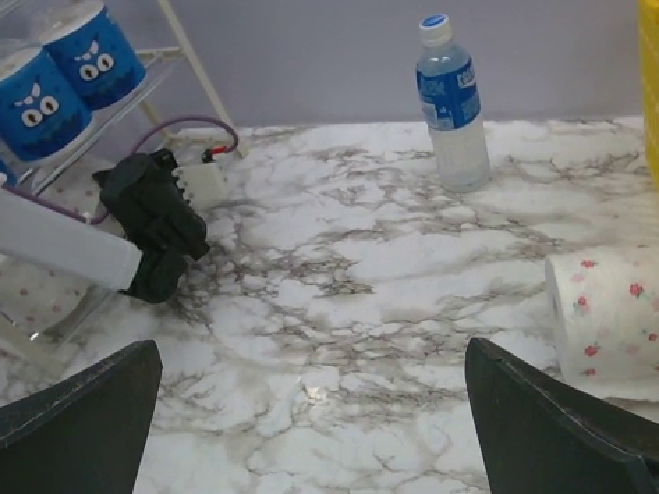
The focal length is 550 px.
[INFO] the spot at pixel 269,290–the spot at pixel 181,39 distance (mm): 384
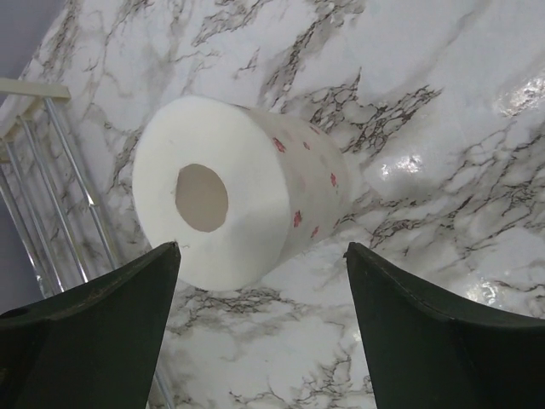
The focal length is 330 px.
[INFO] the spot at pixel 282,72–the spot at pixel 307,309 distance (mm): 202
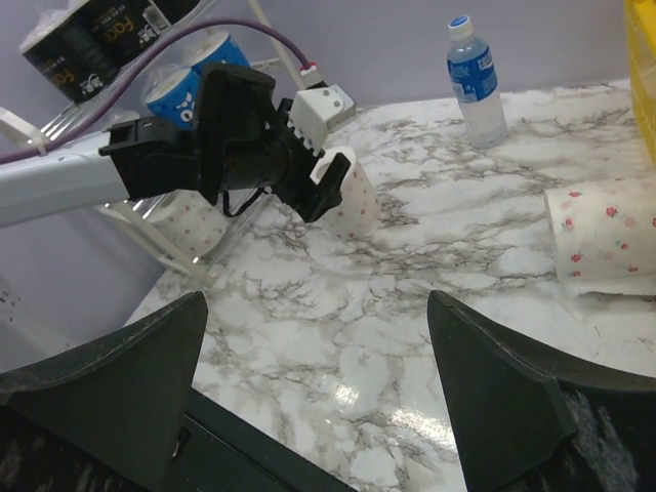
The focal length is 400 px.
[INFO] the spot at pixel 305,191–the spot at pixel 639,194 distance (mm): 350
